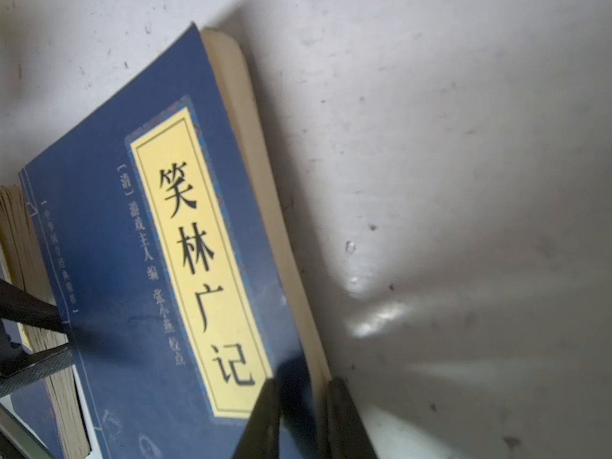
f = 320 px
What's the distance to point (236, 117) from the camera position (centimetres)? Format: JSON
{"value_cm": 8.3}

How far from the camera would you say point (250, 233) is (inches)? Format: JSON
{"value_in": 3.4}

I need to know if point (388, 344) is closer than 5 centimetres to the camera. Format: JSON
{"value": false}

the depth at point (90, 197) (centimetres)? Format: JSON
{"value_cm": 12.4}

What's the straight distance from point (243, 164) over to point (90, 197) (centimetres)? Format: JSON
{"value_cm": 8.0}

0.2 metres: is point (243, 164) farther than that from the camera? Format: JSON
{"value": false}

